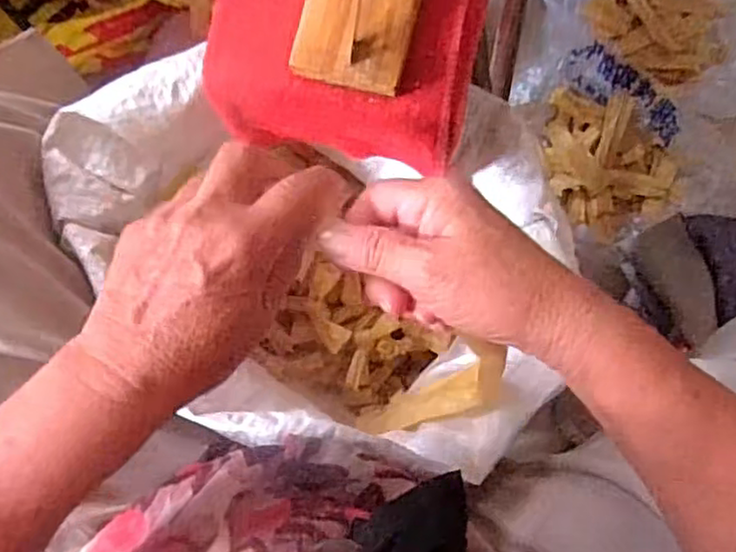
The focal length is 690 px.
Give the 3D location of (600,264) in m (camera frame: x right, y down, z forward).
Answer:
(0.271, -0.010, 0.775)

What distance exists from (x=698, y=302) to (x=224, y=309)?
502mm

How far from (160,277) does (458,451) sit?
0.785 feet

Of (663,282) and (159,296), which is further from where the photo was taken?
(663,282)

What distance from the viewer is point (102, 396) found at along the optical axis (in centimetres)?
29.2

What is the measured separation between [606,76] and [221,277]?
594 millimetres

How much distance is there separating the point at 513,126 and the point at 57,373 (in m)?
0.31

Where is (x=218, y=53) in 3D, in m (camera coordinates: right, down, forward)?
(-0.081, -0.122, 0.406)

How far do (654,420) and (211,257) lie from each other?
20.5 centimetres

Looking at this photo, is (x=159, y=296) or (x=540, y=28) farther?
(x=540, y=28)

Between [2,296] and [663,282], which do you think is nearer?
[2,296]

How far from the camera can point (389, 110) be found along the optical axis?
0.40 m

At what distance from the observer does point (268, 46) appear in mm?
401

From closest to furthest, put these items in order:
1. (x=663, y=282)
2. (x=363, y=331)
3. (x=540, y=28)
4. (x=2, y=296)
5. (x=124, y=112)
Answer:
1. (x=2, y=296)
2. (x=124, y=112)
3. (x=363, y=331)
4. (x=663, y=282)
5. (x=540, y=28)

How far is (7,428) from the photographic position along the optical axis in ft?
0.96

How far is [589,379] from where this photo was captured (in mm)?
296

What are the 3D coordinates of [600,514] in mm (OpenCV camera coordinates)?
(140, 143, 391)

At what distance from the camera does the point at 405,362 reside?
641 mm

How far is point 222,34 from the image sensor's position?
0.40 meters

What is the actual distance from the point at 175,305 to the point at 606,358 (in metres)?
0.19

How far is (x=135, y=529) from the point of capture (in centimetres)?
38.6

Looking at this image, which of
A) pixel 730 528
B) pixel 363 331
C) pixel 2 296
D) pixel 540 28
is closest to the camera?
pixel 730 528

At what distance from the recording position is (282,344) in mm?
596
